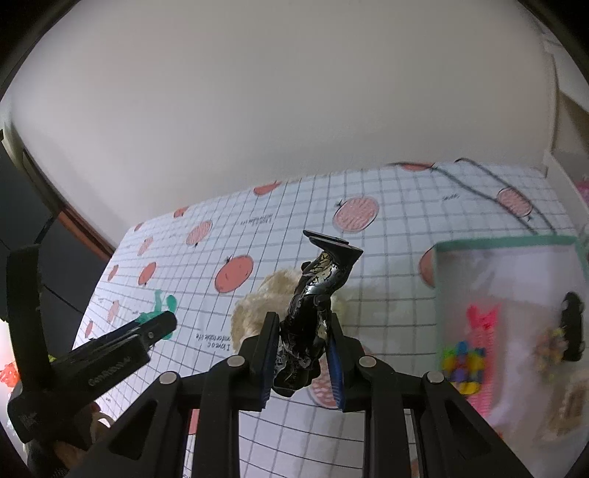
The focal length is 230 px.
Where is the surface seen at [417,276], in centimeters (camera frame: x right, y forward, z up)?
(13.2, 22.8, -1.9)

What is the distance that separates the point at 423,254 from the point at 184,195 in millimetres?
648

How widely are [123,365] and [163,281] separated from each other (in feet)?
1.187

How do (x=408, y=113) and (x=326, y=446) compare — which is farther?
(x=408, y=113)

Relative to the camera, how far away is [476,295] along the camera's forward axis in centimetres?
18.1

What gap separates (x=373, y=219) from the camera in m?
0.298

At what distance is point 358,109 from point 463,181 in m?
0.224

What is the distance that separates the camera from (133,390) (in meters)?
0.270

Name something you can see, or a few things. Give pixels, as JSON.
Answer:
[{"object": "dark cable", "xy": [496, 178]}, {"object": "green hair clip", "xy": [171, 302]}]

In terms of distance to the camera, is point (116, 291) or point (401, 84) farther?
point (116, 291)

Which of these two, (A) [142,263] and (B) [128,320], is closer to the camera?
(B) [128,320]

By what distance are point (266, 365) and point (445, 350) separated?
0.150 metres

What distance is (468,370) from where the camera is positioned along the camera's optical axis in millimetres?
115

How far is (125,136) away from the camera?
441mm

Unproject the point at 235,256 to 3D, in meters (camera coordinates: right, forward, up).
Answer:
(-0.103, 0.361, 0.005)

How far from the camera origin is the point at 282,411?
195 millimetres

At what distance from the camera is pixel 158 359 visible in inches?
11.50

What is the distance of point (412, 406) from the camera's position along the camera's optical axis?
0.203ft
